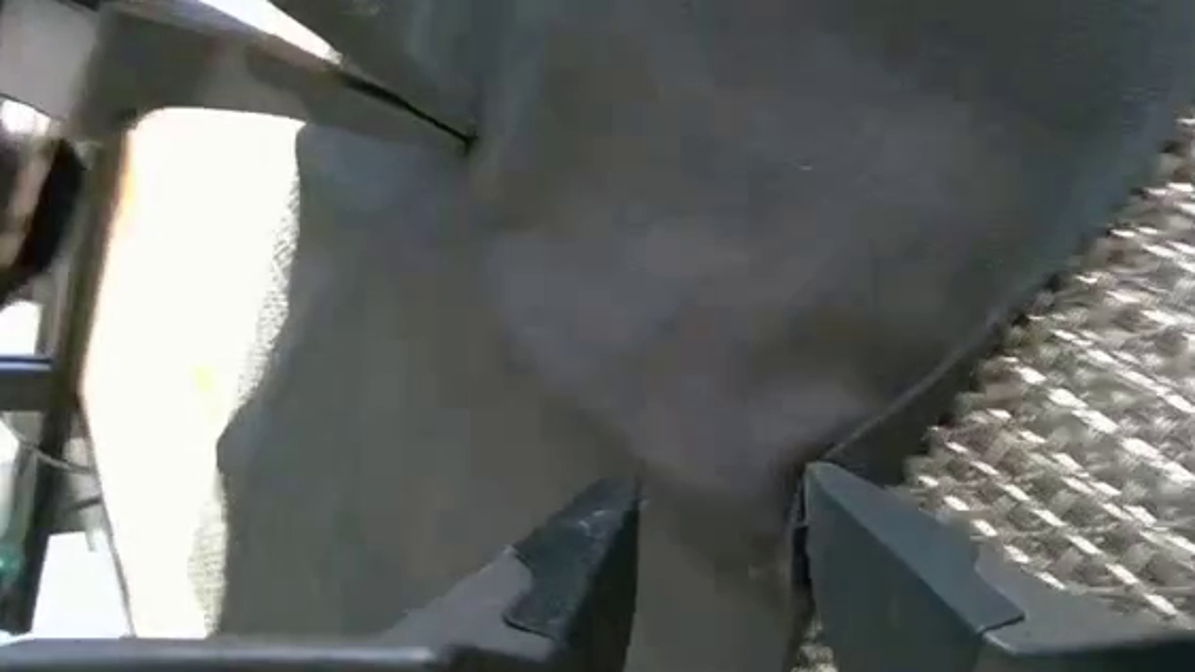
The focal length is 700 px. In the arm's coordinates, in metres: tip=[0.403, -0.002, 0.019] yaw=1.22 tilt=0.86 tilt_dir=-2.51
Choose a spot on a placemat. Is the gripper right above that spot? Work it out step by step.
Placemat: pixel (1151, 426)
Spot straight below the gripper: (798, 496)
Gap right in the image: about 0.051 m
Gap up in the image: about 0.011 m
Image right, in the arm's axes = (cos(yaw), sin(yaw)) = (cos(1.22), sin(1.22)) = (0.344, 0.939)
Image up, in the arm's axes = (-sin(yaw), cos(yaw)) = (-0.939, 0.344)
Move = gap right * image right + gap up * image up = 0.051 * (0.344, 0.939) + 0.011 * (-0.939, 0.344) = (0.007, 0.052) m
Target = tip + move = (0.403, -0.002) + (0.007, 0.052) = (0.410, 0.050) m
Distance to move = sqrt(0.007^2 + 0.052^2) = 0.052 m
Lined up (within 0.02 m)? 0.052 >= 0.02, so no
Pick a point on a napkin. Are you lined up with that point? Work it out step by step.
Napkin: pixel (713, 500)
Spot straight below the gripper: (798, 496)
Gap right in the image: about -0.018 m
Gap up in the image: about -0.002 m
Image right, in the arm's axes = (cos(yaw), sin(yaw)) = (cos(1.22), sin(1.22)) = (0.344, 0.939)
Image up, in the arm's axes = (-sin(yaw), cos(yaw)) = (-0.939, 0.344)
Move = gap right * image right + gap up * image up = -0.018 * (0.344, 0.939) + (-0.002) * (-0.939, 0.344) = (-0.004, -0.018) m
Target = tip + move = (0.403, -0.002) + (-0.004, -0.018) = (0.399, -0.020) m
Distance to move = sqrt((-0.004)^2 + (-0.018)^2) = 0.018 m
Lined up (within 0.02 m)? 0.018 < 0.02, so yes
